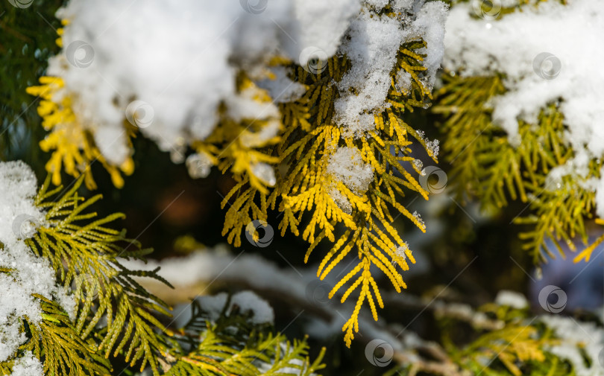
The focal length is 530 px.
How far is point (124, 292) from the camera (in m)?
0.267
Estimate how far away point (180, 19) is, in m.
0.196
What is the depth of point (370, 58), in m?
0.241
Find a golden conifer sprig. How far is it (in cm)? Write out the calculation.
Position in the image: (321, 185)
Opposite edges: (346, 341), (348, 62)
Size in the image = sqrt((348 - 346)^2 + (341 - 62)^2) = 279 px
Physical size ≈ 13.0 cm
Distance from the camera = focal length * physical size / size in the image = 530 * 13.0 / 279 = 24.7 cm
